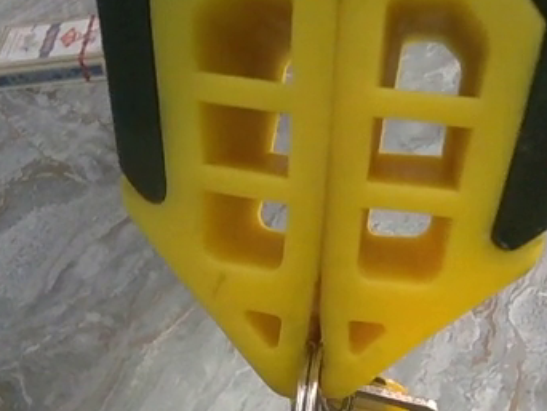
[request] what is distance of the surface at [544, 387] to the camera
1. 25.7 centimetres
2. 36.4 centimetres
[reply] 1.
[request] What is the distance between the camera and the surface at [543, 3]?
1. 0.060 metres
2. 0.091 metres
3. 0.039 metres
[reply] 1.
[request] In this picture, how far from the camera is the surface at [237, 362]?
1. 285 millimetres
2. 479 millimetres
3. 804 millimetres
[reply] 1.
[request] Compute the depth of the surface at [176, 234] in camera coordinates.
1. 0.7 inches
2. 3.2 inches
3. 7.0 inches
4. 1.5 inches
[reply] 2.
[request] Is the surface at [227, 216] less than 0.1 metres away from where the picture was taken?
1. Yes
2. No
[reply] 1.
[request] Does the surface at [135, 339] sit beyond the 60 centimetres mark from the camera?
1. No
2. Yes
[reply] 1.
